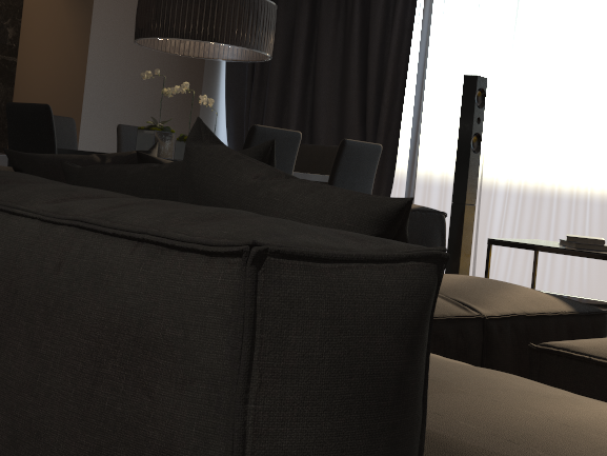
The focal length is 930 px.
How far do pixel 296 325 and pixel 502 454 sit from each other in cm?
48

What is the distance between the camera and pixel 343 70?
25.8ft

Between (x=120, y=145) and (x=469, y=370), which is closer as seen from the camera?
(x=469, y=370)

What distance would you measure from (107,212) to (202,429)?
37cm

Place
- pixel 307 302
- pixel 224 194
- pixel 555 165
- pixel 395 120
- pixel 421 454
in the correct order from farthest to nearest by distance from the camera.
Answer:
pixel 395 120, pixel 555 165, pixel 224 194, pixel 421 454, pixel 307 302

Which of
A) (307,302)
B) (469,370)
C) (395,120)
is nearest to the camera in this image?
(307,302)

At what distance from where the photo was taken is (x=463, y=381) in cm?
154

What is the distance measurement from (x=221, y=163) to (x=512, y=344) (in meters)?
1.63

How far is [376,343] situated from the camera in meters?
0.89

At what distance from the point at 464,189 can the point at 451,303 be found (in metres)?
1.40

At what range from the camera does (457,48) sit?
7388 mm

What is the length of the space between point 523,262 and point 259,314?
649 centimetres

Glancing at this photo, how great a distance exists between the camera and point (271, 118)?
8.14m

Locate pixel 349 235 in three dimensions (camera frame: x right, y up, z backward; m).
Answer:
(0.05, -0.01, -0.99)

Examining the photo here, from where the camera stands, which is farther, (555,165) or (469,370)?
(555,165)

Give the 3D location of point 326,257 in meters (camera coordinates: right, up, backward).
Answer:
(0.02, -0.03, -0.88)

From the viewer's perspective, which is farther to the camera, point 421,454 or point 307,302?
point 421,454

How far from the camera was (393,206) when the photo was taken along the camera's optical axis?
121 centimetres

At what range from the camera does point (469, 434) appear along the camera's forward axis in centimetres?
126

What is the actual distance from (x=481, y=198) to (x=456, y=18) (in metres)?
1.51

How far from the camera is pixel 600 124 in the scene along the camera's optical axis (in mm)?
6716

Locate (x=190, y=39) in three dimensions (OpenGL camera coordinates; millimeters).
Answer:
(-607, 1021, -4998)

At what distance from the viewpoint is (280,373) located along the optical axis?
848mm
